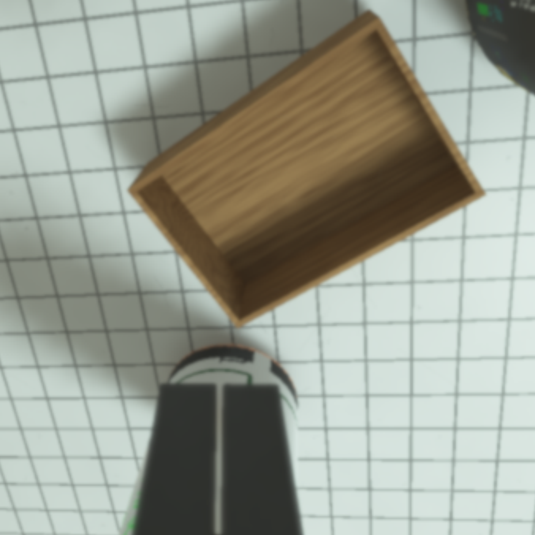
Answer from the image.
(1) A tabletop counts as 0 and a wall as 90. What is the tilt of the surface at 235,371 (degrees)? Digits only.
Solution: 90
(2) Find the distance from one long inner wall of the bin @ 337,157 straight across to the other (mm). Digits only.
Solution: 55
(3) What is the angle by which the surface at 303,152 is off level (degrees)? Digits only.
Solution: 0
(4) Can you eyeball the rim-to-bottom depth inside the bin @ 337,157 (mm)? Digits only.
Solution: 25
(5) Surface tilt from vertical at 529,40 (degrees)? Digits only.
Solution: 0
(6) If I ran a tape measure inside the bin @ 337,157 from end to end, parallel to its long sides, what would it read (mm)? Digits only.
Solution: 83
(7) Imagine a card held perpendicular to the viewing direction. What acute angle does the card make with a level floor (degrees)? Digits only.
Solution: 29
